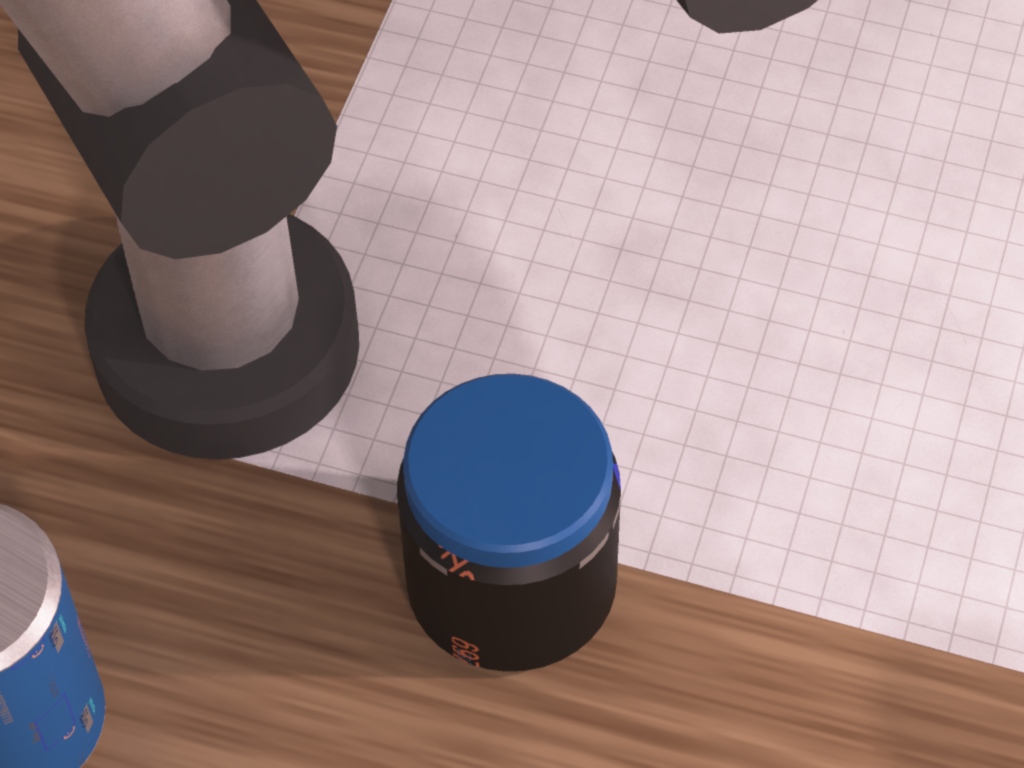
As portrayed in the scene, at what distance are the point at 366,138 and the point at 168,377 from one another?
0.171 metres

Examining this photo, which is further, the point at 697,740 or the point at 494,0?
the point at 494,0

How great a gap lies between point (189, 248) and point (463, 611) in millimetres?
169

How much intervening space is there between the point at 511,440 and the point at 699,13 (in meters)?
0.182

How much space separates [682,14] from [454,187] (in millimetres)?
145

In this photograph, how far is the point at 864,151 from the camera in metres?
1.102

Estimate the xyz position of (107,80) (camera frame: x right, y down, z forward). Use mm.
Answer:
(-137, -103, 839)

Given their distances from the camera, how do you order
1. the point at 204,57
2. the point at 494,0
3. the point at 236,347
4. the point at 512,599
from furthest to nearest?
the point at 494,0
the point at 236,347
the point at 512,599
the point at 204,57

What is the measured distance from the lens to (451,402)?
918 millimetres

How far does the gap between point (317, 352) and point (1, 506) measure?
0.556 ft

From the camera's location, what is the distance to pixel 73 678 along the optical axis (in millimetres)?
899

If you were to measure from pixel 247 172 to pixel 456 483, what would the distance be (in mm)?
135

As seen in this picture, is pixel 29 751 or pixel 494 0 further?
pixel 494 0

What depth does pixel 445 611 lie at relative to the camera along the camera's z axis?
932 mm

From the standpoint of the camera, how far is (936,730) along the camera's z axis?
0.948 meters

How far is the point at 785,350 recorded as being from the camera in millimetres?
1044

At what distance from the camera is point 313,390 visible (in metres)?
1.002

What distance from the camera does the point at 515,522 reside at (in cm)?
88.9

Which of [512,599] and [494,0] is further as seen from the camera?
[494,0]

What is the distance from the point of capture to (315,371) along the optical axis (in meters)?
1.001

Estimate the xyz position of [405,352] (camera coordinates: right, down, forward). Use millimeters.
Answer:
(-45, -13, 1046)

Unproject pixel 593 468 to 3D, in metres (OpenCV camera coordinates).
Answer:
(0.030, 0.031, 0.901)

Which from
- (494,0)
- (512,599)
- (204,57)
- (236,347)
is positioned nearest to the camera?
(204,57)
